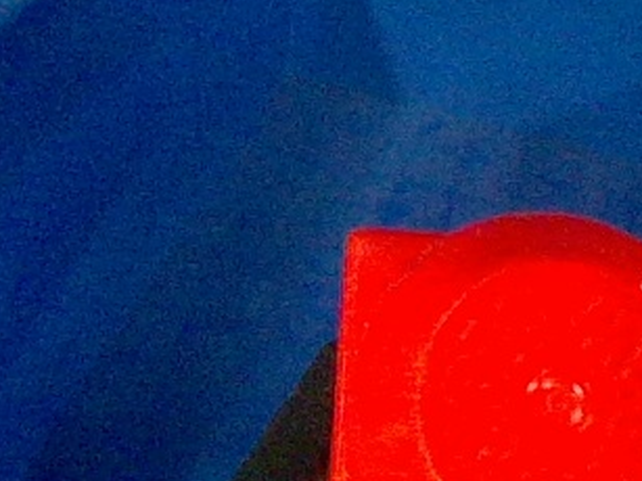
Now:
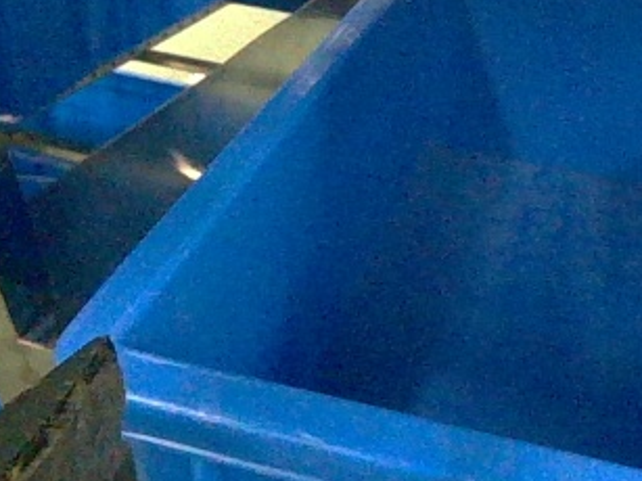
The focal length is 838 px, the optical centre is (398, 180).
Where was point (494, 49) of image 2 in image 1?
out of view
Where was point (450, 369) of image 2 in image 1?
[232, 456]
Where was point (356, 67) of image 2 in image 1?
[32, 30]
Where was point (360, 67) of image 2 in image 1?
[45, 28]
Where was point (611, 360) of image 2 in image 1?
hidden
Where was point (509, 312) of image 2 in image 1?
hidden
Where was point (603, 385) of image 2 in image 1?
out of view
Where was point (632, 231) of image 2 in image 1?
hidden
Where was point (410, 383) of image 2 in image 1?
out of view
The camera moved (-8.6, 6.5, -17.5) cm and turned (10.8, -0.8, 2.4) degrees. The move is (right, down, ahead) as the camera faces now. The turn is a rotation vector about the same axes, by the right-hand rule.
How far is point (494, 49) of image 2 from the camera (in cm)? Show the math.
Match in image 1: out of view, so can't triangulate
Estimated depth ≈ 64.9 cm
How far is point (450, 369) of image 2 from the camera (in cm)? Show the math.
Match in image 1: (232, 456)
Lens distortion: small
With the camera's turn undone = (232, 456) rotated by (-10.8, 0.8, -2.4) degrees = (246, 651)
Parallax in y = 651 - 369 = 282 px
Pixels from centre = 651 - 180 = 471 px
Depth = (focal length · move down - pixels from centre · move ahead) / parallax = (838 · 6.5 - 471 · (-17.5)) / 282 = (5447 - (-8242.5)) / 282 = 13689.5 / 282 = 48.5 cm
